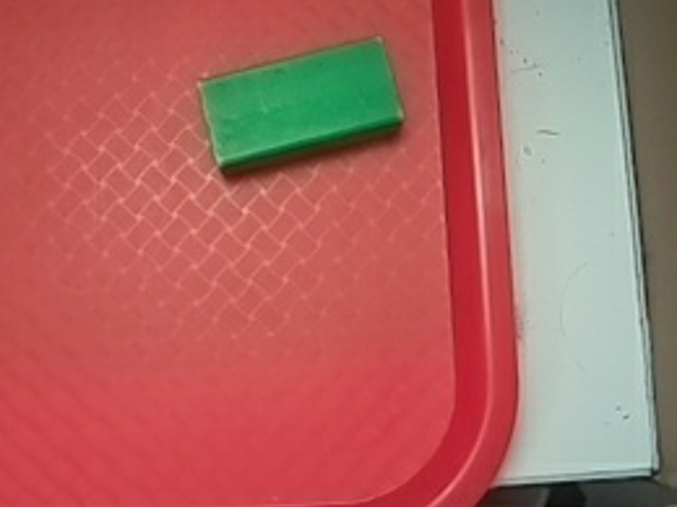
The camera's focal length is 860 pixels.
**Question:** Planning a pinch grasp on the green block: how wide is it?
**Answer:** 33 millimeters

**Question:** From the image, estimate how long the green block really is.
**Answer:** 64 millimeters

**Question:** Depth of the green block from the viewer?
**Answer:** 279 millimeters

